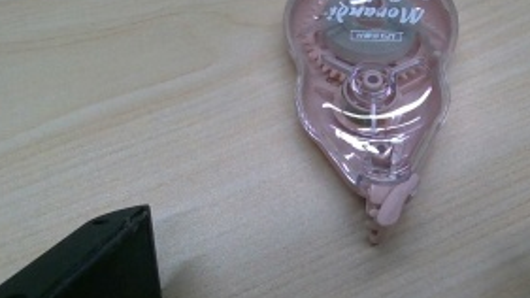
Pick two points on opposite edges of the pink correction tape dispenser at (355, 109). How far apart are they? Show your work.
True size ~ 4.0 cm
Endpoints: (298, 109), (446, 109)
Apparent size = 446 - 298 = 148 px
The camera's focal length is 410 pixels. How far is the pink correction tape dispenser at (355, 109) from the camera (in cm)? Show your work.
Depth = focal length * true size / apparent size = 410 * 4.0 / 148 = 11.1 cm
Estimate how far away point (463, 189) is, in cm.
11.0
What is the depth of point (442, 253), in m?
0.102
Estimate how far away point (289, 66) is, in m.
0.129
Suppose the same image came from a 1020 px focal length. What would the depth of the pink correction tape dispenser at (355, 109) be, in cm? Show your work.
Depth = focal length * true size / apparent size = 1020 * 4.0 / 148 = 27.6 cm
